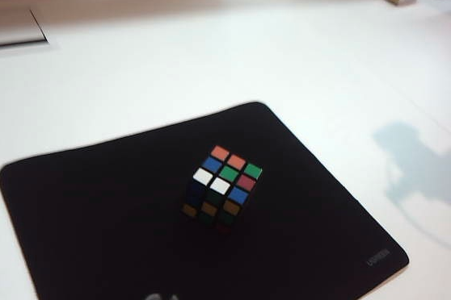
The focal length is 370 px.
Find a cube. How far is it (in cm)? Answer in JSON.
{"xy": [221, 185], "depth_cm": 35.3}
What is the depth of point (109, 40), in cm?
57.3
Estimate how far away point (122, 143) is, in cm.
44.0
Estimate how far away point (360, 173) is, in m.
0.493
